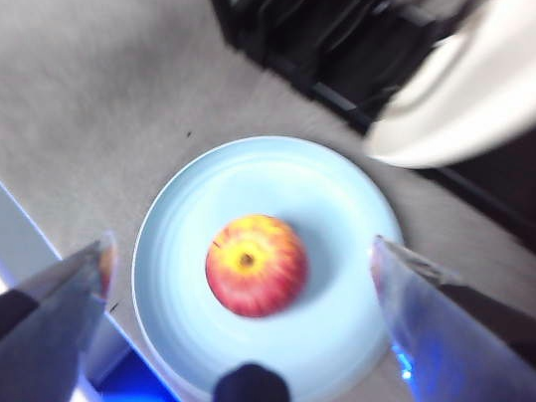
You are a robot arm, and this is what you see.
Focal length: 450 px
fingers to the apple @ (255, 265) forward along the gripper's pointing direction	0.120 m
